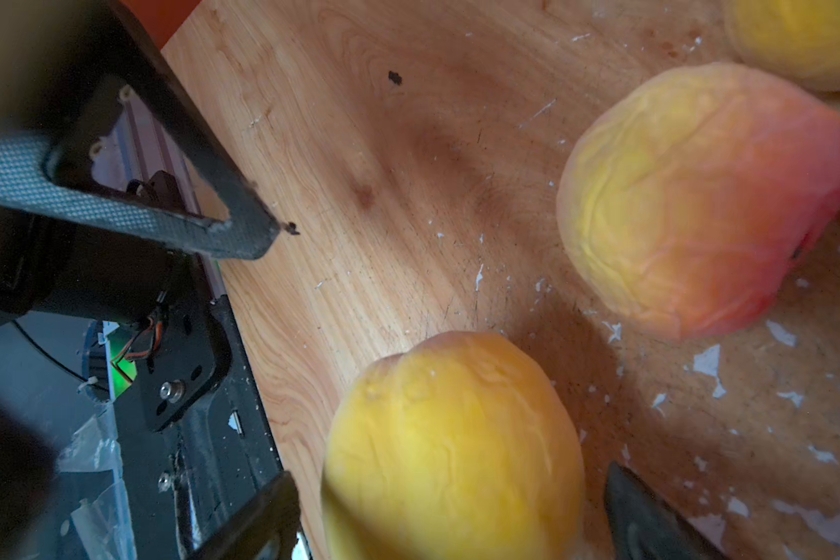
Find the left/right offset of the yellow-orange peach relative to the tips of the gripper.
0.1 cm left
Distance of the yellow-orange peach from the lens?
7.8 cm
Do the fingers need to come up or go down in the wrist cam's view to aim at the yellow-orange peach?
Up
